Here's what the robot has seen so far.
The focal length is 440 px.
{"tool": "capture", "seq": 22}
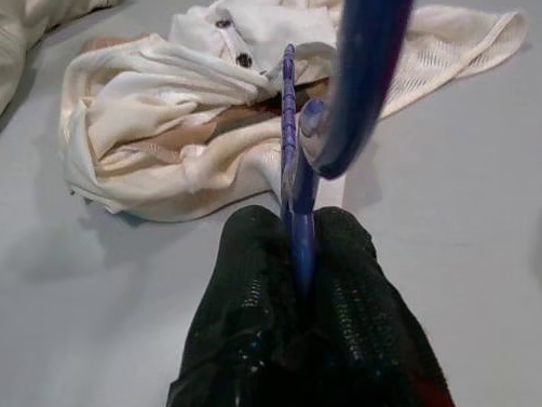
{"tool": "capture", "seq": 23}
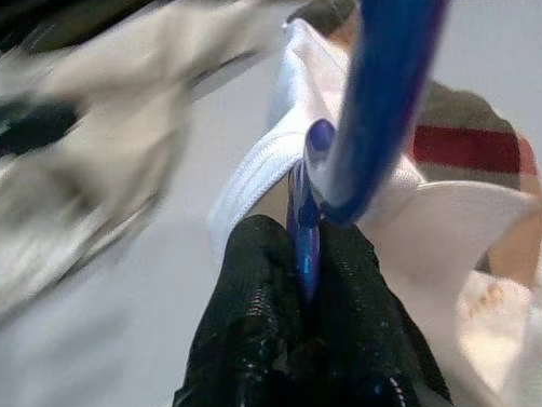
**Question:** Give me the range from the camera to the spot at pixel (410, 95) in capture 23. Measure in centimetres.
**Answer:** Depth: 6.4 cm.

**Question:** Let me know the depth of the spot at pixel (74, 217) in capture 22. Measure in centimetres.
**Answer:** The depth is 26.4 cm.

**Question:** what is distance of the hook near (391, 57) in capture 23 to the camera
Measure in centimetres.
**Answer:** Roughly 6.0 cm from the viewpoint.

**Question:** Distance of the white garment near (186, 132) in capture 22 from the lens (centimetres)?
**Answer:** Depth: 24.2 cm.

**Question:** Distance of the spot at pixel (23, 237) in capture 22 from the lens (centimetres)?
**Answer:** I'd estimate 25.8 cm.

